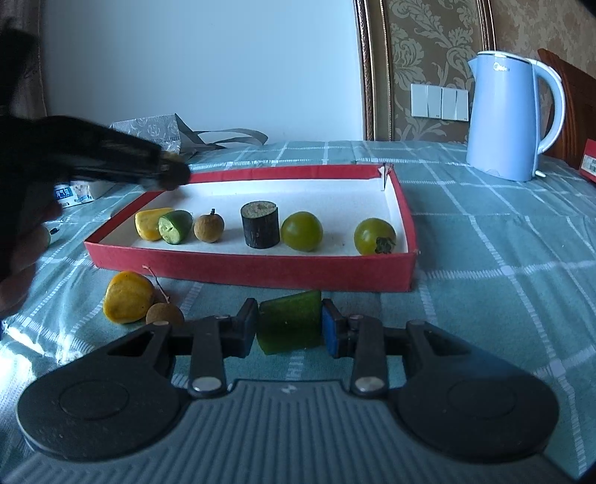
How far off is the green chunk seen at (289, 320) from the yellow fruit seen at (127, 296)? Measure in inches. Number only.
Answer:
5.3
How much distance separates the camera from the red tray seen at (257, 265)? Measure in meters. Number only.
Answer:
0.195
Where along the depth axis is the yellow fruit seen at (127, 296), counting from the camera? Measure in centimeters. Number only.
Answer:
18.2
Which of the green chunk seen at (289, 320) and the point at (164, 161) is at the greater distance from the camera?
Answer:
point at (164, 161)
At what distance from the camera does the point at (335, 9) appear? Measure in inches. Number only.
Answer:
21.8
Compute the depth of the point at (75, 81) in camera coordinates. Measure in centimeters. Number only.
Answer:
72.0
